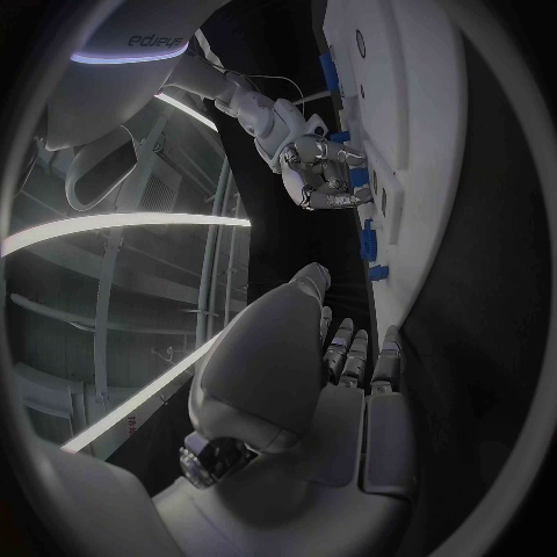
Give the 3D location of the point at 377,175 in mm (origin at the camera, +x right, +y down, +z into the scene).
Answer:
(85, -73, 114)

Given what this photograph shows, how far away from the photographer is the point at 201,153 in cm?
241.9

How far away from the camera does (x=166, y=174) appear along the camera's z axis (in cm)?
189.0

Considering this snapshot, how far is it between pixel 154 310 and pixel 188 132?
2494 millimetres

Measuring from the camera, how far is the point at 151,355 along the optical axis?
67.26 inches

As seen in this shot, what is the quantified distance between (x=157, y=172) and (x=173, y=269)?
4.053 ft

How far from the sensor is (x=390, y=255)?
0.13 meters

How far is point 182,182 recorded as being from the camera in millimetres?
2163

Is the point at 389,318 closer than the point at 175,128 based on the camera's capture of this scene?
Yes

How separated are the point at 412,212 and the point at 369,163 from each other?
3.46 inches

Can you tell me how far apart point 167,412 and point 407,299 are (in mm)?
1099

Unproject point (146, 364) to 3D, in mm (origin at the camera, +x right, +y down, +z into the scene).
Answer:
(-1889, 963, 1639)

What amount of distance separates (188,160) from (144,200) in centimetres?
102.0

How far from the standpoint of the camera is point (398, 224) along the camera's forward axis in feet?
0.32

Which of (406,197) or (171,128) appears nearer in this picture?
(406,197)

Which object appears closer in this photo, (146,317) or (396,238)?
(396,238)

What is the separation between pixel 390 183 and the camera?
0.292 ft

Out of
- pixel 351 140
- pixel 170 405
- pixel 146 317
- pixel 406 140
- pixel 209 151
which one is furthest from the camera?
pixel 209 151

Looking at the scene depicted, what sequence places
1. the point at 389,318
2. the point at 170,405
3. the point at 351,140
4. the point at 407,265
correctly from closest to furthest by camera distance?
the point at 407,265, the point at 389,318, the point at 351,140, the point at 170,405

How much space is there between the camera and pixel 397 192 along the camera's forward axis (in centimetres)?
8.4

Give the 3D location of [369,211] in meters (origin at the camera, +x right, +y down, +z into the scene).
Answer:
(0.131, -0.080, 0.208)

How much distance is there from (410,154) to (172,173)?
2.94 meters

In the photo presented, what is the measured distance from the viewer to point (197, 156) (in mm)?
2362
